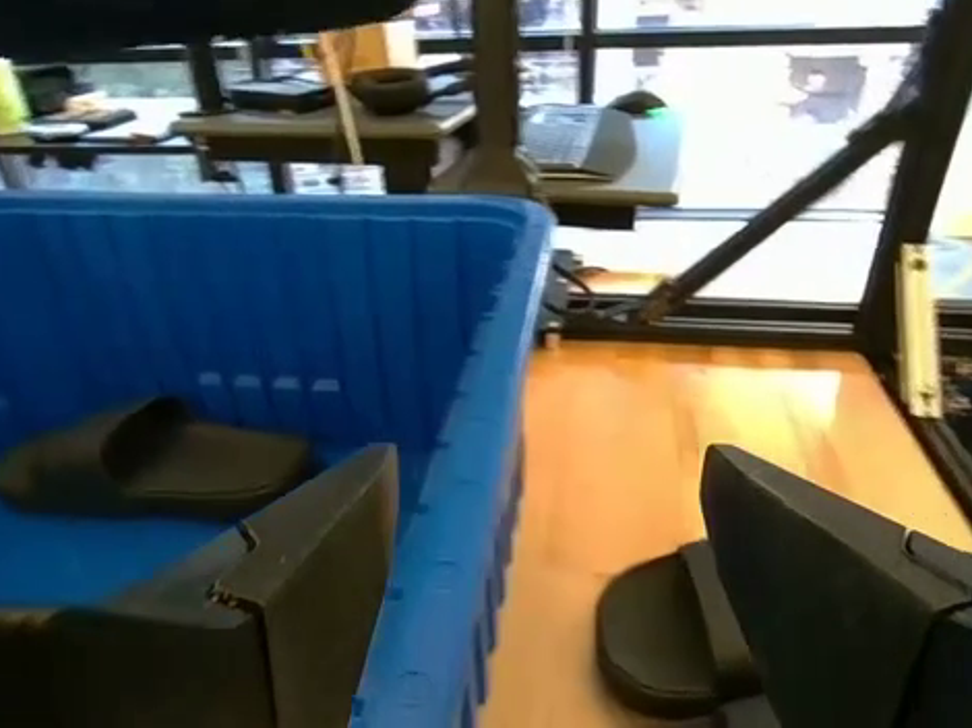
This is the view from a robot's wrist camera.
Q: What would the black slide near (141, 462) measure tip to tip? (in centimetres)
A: Best guess, 18.5 cm.
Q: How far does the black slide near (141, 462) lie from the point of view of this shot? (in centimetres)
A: Roughly 40.4 cm.
